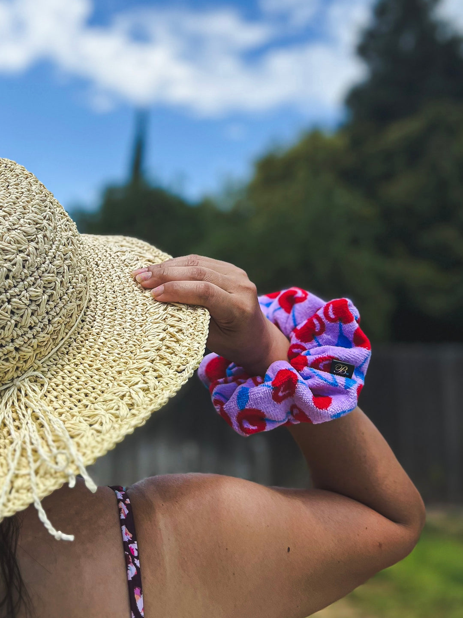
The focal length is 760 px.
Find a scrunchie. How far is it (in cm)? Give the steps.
Pixel: (302, 370)
Edges: (223, 417), (359, 321)
Span in pixels = √((359 - 223)² + (417 - 321)²) = 166 px
Physical span ≈ 15.0 cm
Depth = focal length × physical span / span in pixels = 760 × 15.0 / 166 = 68.7 cm
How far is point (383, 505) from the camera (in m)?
0.717
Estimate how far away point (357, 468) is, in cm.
72.0
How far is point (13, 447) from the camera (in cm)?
54.3
